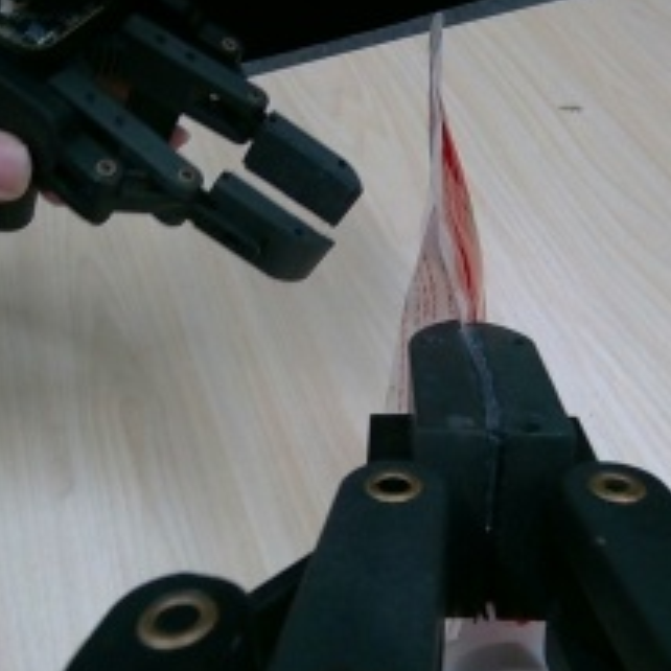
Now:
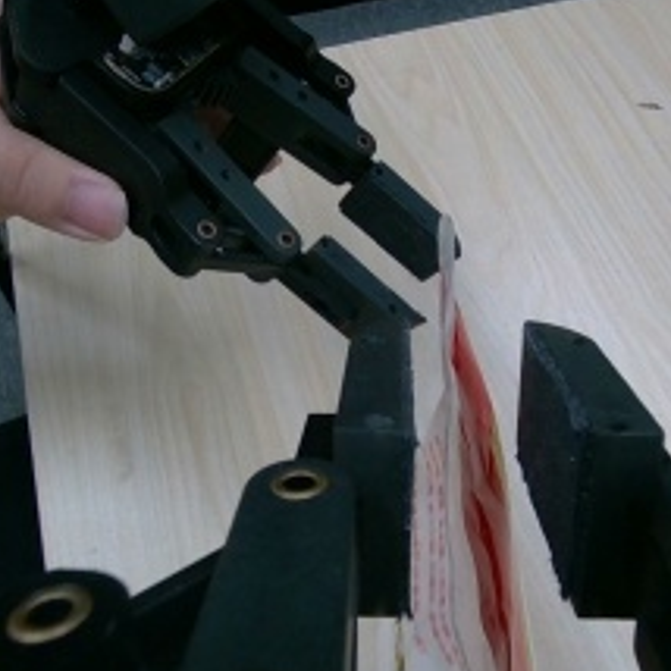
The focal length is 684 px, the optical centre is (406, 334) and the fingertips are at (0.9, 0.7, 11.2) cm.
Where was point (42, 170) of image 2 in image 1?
out of view
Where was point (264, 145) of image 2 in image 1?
[167, 113]
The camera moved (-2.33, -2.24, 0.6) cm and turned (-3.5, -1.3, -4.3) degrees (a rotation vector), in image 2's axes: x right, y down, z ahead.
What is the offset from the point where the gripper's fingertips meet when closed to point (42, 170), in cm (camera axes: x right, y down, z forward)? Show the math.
In image 1: out of view, so can't triangulate
Depth ~ 17.3 cm
Right of the camera = (x - centre x) * depth / focal length = (42 - 406) * 17.3 / 684 = -9.2 cm
Down from the camera = (y - centre y) * depth / focal length = (170 - 334) * 17.3 / 684 = -4.1 cm
From the fingertips = (right, down, depth) - fingertips = (-9.2, -4.1, 17.3) - (0.9, 0.7, 11.2) = (-10.1, -4.8, 6.1) cm
Between the fingers? no
